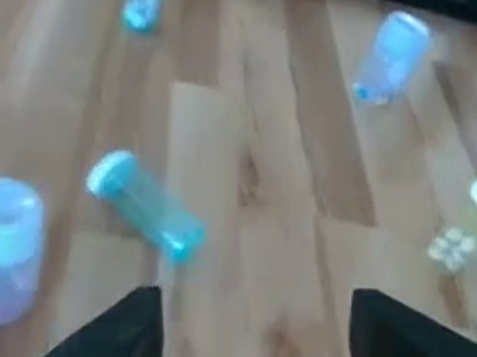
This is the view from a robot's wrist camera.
- Estimate depth: the pale bluish bottle seen at x=405, y=38. Report lengths in inches.
- Roughly 17.4 inches
- how wide the pale bluish bottle seen at x=405, y=38 is (inches)?
- Roughly 1.3 inches
- If you measured the pale bluish bottle seen at x=405, y=38 with a tape, what would you get along its longest side (inches)?
- Roughly 2.6 inches
